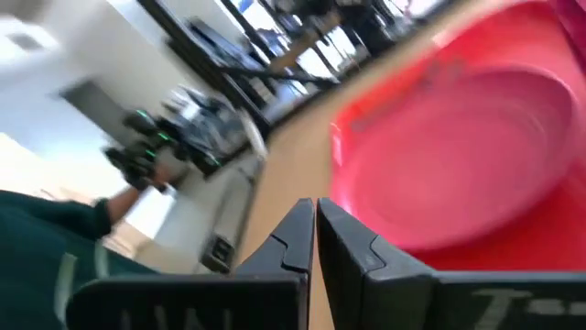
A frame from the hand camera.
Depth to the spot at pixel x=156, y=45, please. about 319.8 cm
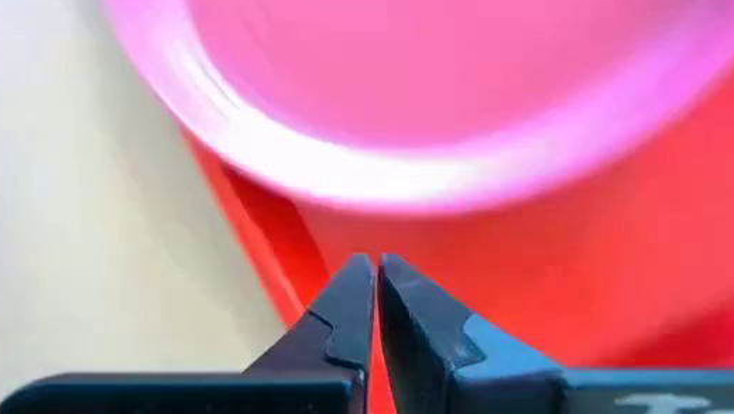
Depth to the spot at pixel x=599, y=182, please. about 17.0 cm
